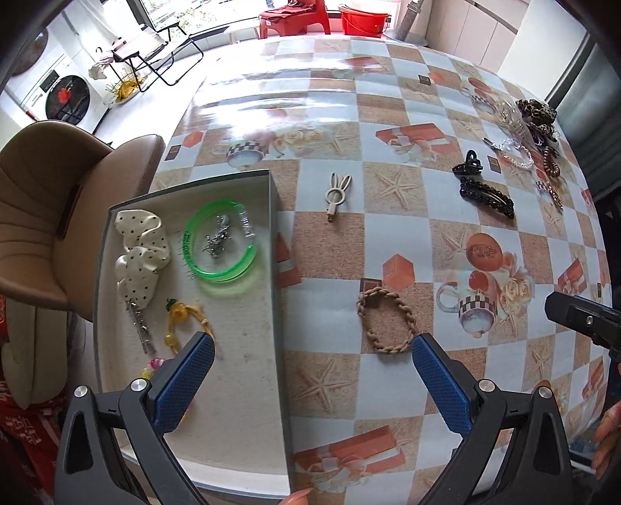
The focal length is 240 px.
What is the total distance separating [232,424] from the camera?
17.8cm

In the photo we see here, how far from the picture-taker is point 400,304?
0.197m

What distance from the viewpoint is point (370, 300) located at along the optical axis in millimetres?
205

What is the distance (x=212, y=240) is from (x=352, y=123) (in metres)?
0.211

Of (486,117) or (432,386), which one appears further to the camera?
(486,117)

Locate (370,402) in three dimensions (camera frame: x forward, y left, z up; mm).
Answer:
(182, -50, -121)

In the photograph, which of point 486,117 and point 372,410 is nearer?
point 372,410

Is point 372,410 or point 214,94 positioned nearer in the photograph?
point 372,410

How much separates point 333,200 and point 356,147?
3.06 inches

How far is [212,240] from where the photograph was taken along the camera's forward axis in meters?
0.212

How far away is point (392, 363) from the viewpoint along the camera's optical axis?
7.46 inches

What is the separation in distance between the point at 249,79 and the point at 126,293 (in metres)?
0.352

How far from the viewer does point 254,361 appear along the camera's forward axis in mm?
193

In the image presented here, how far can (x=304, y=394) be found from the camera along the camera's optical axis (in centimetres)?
18.8

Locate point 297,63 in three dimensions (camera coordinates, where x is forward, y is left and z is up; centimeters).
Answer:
(28.9, 2.6, 33.0)

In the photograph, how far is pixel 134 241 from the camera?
0.606ft

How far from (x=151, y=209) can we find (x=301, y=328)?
21.0 centimetres
